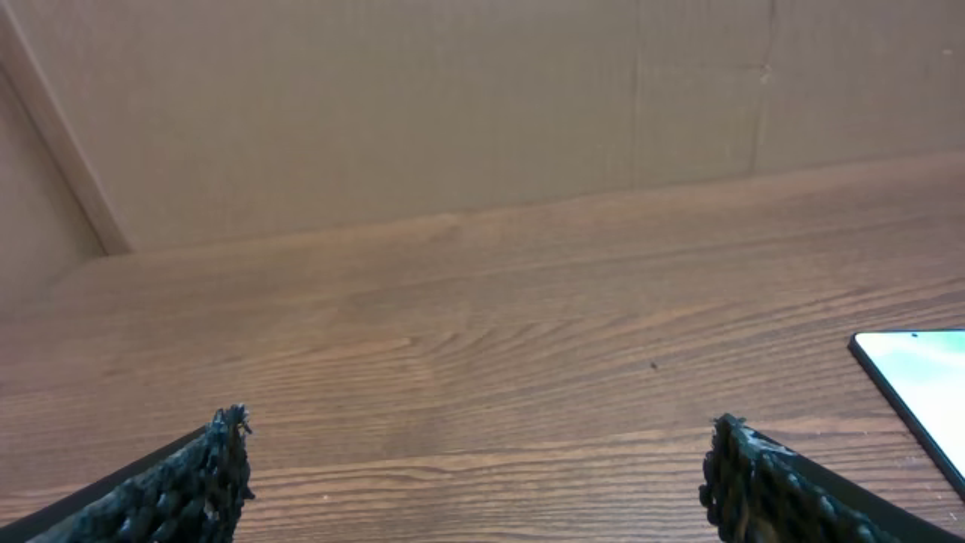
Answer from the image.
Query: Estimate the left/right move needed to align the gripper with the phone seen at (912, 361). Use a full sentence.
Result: The arm's lateral step to align the jaws with the phone seen at (912, 361) is 26.7 centimeters to the right.
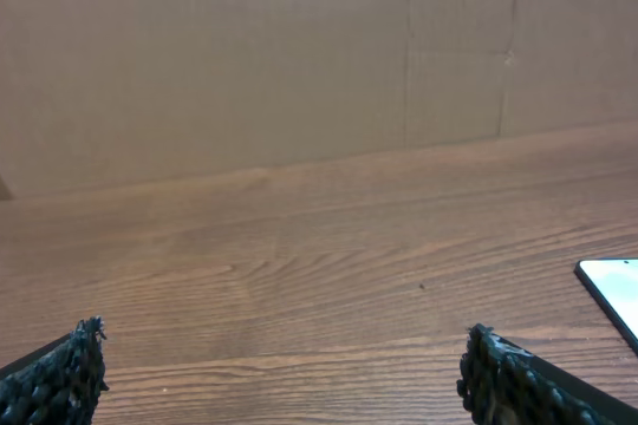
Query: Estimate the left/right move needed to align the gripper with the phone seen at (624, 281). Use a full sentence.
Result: The arm's lateral step to align the jaws with the phone seen at (624, 281) is 26.8 centimeters to the right.
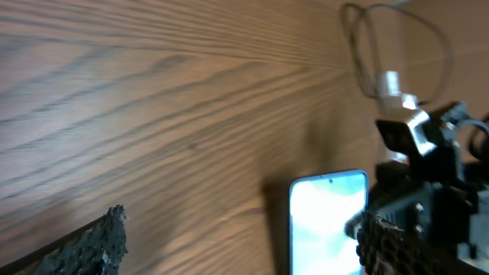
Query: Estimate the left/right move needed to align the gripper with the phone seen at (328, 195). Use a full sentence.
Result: The arm's lateral step to align the jaws with the phone seen at (328, 195) is 7.8 centimeters to the right.
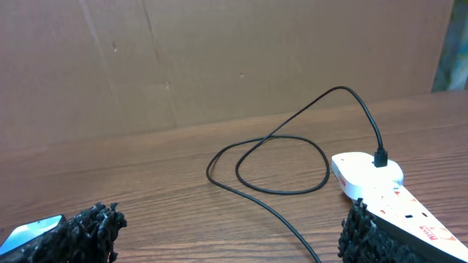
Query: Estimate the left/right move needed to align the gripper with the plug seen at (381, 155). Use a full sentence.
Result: The arm's lateral step to align the jaws with the plug seen at (381, 155) is 17.9 centimeters to the right.
